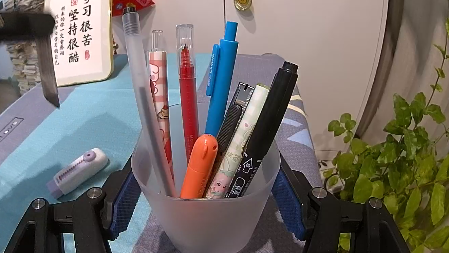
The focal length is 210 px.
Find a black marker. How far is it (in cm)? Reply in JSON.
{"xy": [282, 85], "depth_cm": 8.7}
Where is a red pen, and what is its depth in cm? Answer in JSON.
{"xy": [184, 32], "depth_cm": 11.3}
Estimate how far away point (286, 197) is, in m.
0.079
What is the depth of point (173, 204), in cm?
7.8
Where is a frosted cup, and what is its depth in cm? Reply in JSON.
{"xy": [201, 226], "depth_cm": 8.4}
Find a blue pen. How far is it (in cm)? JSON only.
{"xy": [224, 53], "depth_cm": 10.7}
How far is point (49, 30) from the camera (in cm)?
9.5
